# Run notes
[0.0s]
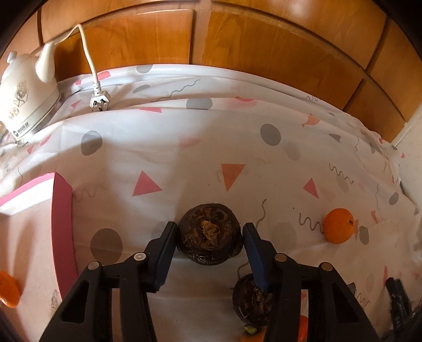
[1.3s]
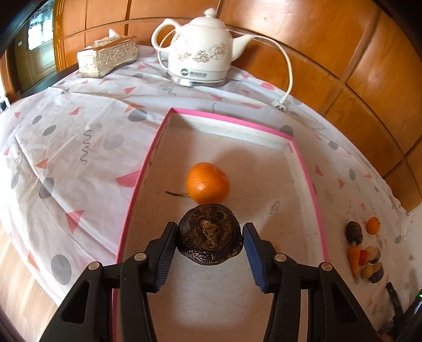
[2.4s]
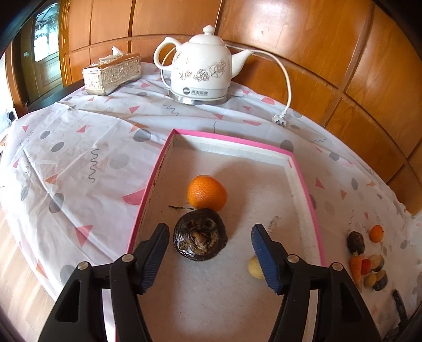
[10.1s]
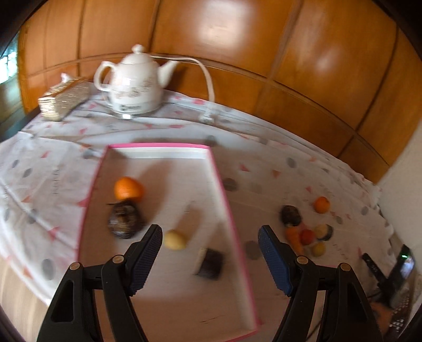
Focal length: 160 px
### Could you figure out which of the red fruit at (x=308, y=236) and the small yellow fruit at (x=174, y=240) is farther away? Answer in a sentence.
Out of the red fruit at (x=308, y=236) and the small yellow fruit at (x=174, y=240), the one further from the camera is the red fruit.

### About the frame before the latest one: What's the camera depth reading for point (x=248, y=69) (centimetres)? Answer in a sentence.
Point (x=248, y=69) is at a depth of 36.0 centimeters.

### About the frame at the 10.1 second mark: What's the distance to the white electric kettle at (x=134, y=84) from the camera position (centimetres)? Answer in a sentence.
Seen from the camera, the white electric kettle at (x=134, y=84) lies at a depth of 29.6 centimeters.

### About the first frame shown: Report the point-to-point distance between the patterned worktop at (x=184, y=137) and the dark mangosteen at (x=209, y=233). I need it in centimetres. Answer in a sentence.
The vector from the patterned worktop at (x=184, y=137) to the dark mangosteen at (x=209, y=233) has a length of 10.9 centimeters.

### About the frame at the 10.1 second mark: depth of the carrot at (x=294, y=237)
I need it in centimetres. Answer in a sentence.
Measured from the camera, the carrot at (x=294, y=237) is 22.2 centimeters away.

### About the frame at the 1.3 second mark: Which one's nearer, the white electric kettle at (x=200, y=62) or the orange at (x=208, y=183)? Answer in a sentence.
Comparing the white electric kettle at (x=200, y=62) with the orange at (x=208, y=183), the nearer to the camera is the orange.

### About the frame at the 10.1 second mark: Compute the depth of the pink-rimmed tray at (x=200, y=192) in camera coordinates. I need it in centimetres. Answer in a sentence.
The distance from the camera to the pink-rimmed tray at (x=200, y=192) is 24.8 centimeters.

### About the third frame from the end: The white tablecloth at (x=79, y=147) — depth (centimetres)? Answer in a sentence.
From where the picture was taken, the white tablecloth at (x=79, y=147) is about 16.2 centimeters away.

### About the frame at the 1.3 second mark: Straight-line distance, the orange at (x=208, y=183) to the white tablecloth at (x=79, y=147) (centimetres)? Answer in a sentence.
The distance from the orange at (x=208, y=183) to the white tablecloth at (x=79, y=147) is 18.3 centimeters.

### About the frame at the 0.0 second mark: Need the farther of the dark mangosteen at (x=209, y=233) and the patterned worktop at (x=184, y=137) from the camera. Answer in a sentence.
Of the dark mangosteen at (x=209, y=233) and the patterned worktop at (x=184, y=137), the one sitting further away is the patterned worktop.

